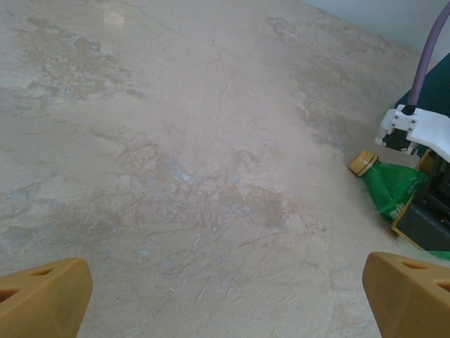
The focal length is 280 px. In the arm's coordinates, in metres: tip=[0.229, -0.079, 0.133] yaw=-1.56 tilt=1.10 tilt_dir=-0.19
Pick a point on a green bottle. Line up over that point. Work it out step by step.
Green bottle: at (392, 183)
Going straight down, the gripper lands at: (158, 311)
Error right in the image ~ 0.241 m
Error up in the image ~ 0.139 m
Image right, in the arm's axes = (cos(yaw), sin(yaw)) = (cos(-1.56), sin(-1.56)) = (0.011, -1.000)
Image up, in the arm's axes = (-sin(yaw), cos(yaw)) = (1.000, 0.011)
Move = error right * image right + error up * image up = 0.241 * (0.011, -1.000) + 0.139 * (1.000, 0.011) = (0.142, -0.239) m
Goal = tip + move = (0.229, -0.079) + (0.142, -0.239) = (0.371, -0.318) m
Length of the move = sqrt(0.142**2 + (-0.239)**2) = 0.278 m
Already lined up (within 0.02 m)? 0.278 >= 0.02, so no
